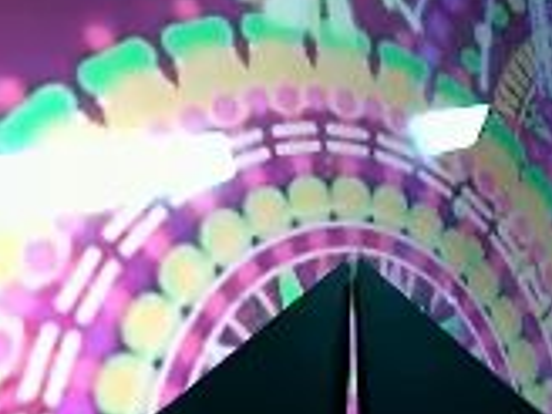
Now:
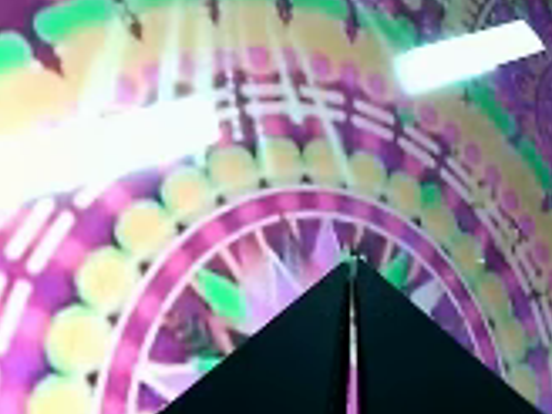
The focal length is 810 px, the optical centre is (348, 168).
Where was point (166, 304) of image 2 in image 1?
[233, 329]
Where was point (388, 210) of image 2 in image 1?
[436, 260]
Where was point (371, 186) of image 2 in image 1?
[424, 239]
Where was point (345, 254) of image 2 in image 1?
hidden
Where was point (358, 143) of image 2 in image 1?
[415, 196]
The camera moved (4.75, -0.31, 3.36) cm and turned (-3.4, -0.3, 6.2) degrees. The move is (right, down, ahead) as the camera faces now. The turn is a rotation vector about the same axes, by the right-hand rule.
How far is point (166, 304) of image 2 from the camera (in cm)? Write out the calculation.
In image 1: (233, 329)
Lens distortion: small
Without the rotation = (233, 329) rotated by (3.4, 0.3, -6.2) degrees = (254, 291)
Disparity in x = 254 - 166 = 88 px
Pixels from centre = 254 - 348 = -94 px
Depth = (focal length * move right - pixels from centre * move ahead) / disparity = (810 * 4.75 - (-94) * 3.36) / 88 = (3847.5 - (-315.84)) / 88 = 4163.34 / 88 = 47.3 cm
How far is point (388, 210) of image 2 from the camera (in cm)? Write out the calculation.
In image 1: (436, 260)
Lens distortion: small
Without the rotation = (436, 260) rotated by (3.4, 0.3, -6.2) degrees = (447, 202)
Disparity in x = 447 - 388 = 59 px
Pixels from centre = 447 - 348 = 99 px
Depth = (focal length * move right - pixels from centre * move ahead) / disparity = (810 * 4.75 - 99 * 3.36) / 59 = (3847.5 - 332.64) / 59 = 3514.86 / 59 = 59.6 cm
